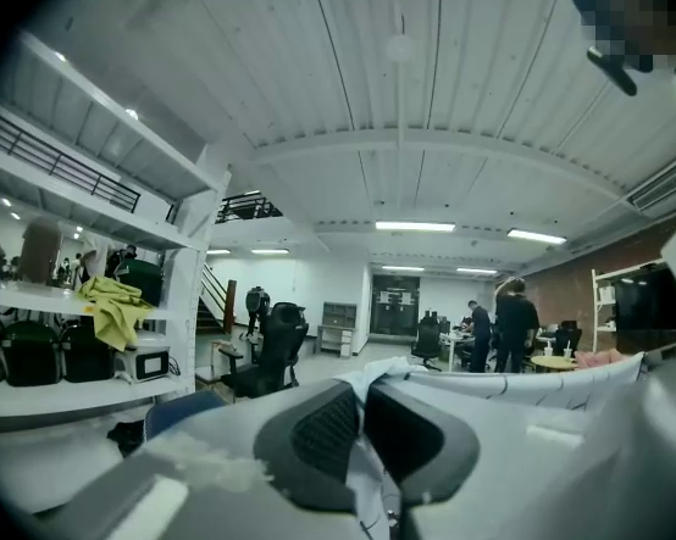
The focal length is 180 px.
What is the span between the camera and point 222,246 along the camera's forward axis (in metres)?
5.024

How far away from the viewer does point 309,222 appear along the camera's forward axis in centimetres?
348.1

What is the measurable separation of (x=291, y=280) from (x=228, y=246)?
2262 millimetres

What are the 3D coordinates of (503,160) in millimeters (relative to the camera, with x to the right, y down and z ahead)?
(1735, -1231, 1361)

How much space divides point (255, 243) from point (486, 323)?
5787 mm

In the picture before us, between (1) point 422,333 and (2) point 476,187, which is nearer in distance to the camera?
(2) point 476,187

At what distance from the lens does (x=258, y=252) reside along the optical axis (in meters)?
4.957

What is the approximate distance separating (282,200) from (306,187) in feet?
1.365

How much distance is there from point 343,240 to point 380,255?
47.34 inches

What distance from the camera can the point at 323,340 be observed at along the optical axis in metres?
4.190

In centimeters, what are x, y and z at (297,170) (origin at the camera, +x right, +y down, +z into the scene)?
(-54.4, -129.8, 222.9)

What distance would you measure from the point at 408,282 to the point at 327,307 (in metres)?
2.391

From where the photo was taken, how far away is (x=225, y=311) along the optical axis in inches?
148.60

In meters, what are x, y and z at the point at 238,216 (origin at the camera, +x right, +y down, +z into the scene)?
(-2.816, -1.527, 4.851)

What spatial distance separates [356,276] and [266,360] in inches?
131.53

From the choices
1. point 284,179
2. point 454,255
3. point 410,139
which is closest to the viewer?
point 410,139

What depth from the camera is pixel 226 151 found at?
1.519 meters

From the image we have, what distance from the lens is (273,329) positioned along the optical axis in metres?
1.240

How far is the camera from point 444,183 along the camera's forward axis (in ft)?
6.559

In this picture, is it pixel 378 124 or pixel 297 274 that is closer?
pixel 378 124

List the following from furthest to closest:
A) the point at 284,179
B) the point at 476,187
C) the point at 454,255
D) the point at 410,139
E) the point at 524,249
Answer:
the point at 454,255, the point at 524,249, the point at 284,179, the point at 476,187, the point at 410,139

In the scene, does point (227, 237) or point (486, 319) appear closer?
point (486, 319)

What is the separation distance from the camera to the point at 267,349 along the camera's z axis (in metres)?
1.227
